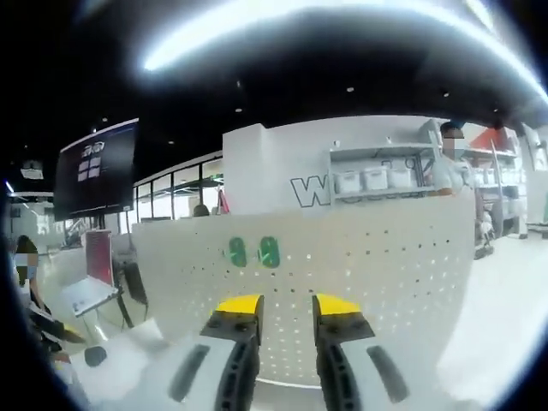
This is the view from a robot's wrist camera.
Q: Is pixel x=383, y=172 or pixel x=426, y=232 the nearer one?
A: pixel x=426, y=232
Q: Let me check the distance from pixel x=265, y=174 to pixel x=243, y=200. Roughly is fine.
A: 53 centimetres
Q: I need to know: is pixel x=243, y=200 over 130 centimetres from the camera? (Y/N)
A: Y
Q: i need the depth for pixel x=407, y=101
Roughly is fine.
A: 201 centimetres
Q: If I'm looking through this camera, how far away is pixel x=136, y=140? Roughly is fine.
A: 238 centimetres
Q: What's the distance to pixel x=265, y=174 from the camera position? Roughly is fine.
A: 274 centimetres
